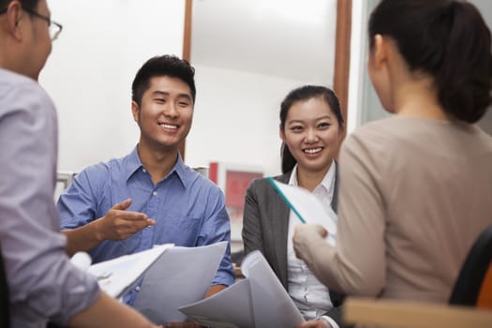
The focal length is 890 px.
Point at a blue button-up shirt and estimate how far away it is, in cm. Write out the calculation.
Position in the image: (160, 202)
Endpoints: (67, 189), (230, 229)
Size in the image = sqrt((230 - 67)**2 + (229 - 189)**2) = 168 px
Physical size ~ 45.4 cm
Depth = focal length * physical size / size in the image = 890 * 45.4 / 168 = 240.5 cm
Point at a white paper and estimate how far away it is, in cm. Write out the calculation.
Position in the image: (178, 281)
Endpoints: (142, 313), (226, 242)
Size in the image = sqrt((226 - 142)**2 + (313 - 242)**2) = 110 px
Physical size ~ 25.6 cm
Depth = focal length * physical size / size in the image = 890 * 25.6 / 110 = 207.1 cm
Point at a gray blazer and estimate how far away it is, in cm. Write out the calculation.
Position in the image: (272, 225)
Endpoints: (258, 179), (288, 290)
Size in the image = sqrt((288 - 258)**2 + (290 - 179)**2) = 115 px
Physical size ~ 31.2 cm
Depth = focal length * physical size / size in the image = 890 * 31.2 / 115 = 241.5 cm
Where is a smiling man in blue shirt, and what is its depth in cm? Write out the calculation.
Position in the image: (149, 183)
Endpoints: (125, 299), (175, 57)
Size in the image = sqrt((175 - 125)**2 + (299 - 57)**2) = 247 px
Physical size ~ 67.3 cm
Depth = focal length * physical size / size in the image = 890 * 67.3 / 247 = 242.5 cm
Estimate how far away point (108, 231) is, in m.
2.033
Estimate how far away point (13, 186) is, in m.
1.482
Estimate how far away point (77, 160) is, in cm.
297.7
